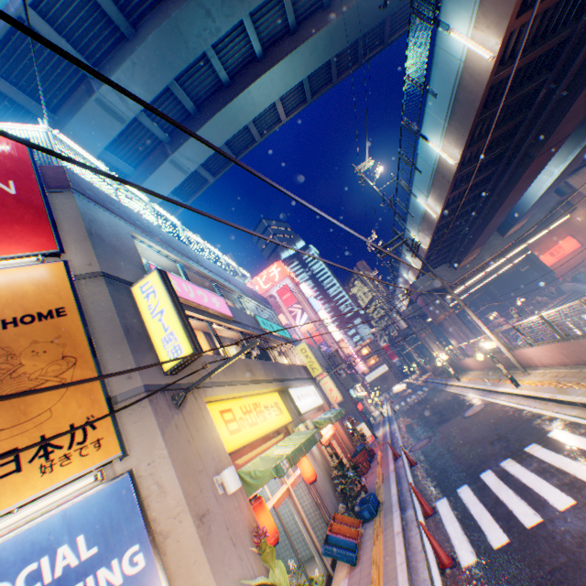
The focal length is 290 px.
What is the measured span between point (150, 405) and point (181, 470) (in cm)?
131

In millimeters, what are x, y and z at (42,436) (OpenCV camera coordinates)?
(-3926, 2247, 4594)

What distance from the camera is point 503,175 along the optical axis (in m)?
16.4

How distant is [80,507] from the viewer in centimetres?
428

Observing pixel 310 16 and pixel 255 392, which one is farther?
pixel 310 16

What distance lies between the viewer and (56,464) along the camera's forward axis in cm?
446

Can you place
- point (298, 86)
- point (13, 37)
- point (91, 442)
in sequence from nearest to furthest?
point (91, 442) < point (13, 37) < point (298, 86)

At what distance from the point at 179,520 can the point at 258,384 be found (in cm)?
613

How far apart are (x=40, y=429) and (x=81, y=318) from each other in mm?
2081

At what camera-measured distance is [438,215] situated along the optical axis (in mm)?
18141

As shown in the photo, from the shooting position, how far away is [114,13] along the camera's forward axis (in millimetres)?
14641

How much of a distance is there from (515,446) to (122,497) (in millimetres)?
10428

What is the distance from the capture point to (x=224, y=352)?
33.9 feet

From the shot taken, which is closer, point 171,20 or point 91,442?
point 91,442

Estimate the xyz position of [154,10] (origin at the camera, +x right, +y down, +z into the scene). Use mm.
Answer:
(-7342, -14951, 15508)

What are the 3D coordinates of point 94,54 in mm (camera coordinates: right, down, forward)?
(-10619, -12777, 15695)

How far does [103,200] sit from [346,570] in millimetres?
12660

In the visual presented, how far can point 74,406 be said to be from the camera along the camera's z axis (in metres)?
4.98

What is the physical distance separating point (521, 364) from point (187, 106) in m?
25.4

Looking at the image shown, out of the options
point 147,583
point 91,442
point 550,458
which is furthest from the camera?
point 550,458

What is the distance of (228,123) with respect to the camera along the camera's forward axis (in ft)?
68.6

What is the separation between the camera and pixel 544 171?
20453 millimetres
